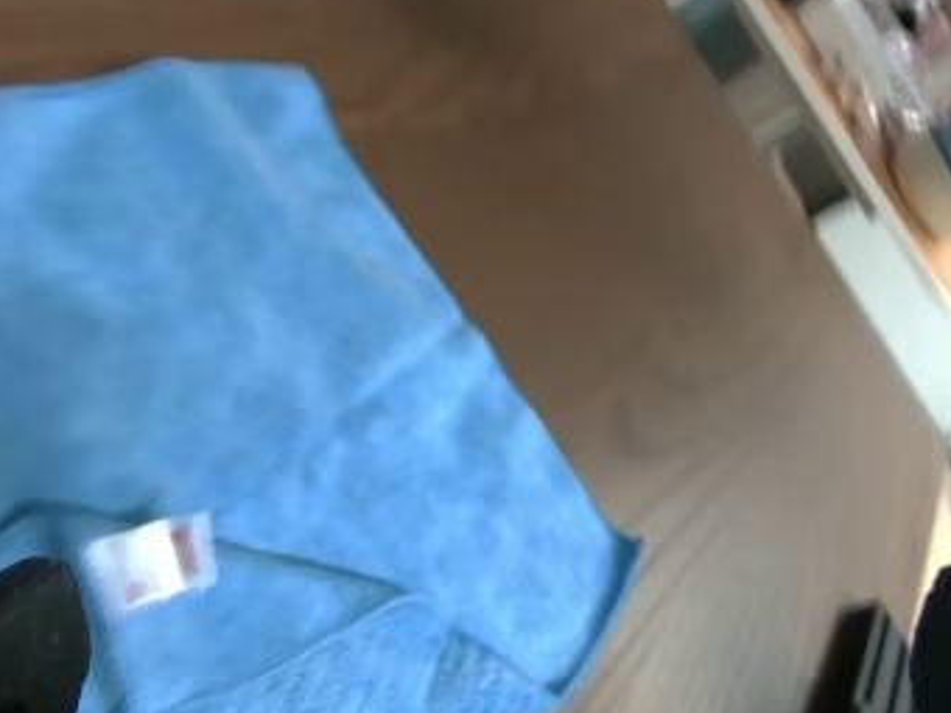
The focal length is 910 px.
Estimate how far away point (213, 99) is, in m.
0.375
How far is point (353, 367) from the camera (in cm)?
36.3
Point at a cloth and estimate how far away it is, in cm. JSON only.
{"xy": [158, 336], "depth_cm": 30.6}
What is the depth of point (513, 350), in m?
0.449
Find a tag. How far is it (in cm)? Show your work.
Position in the image: (152, 563)
Opposite edges: (93, 580), (211, 545)
Size in the image = sqrt((211 - 93)**2 + (580 - 545)**2) = 123 px
Real size ~ 3.3 cm
Depth = focal length * real size / size in the image = 910 * 3.3 / 123 = 24.4 cm
